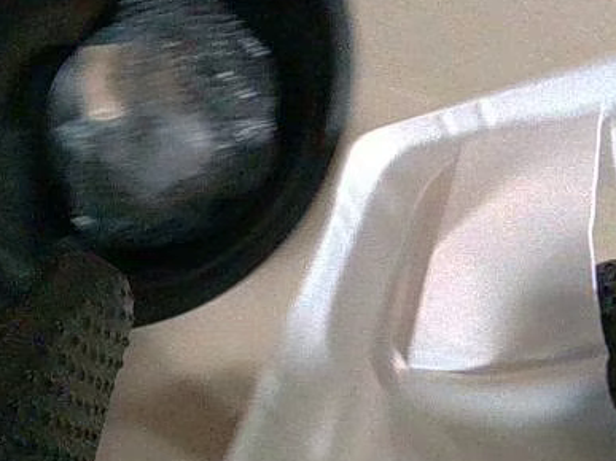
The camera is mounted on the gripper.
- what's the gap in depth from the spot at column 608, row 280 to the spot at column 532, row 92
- 2.4 centimeters.
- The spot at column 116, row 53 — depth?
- 48.7 centimeters.
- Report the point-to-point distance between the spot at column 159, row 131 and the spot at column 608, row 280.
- 43.3 centimeters.
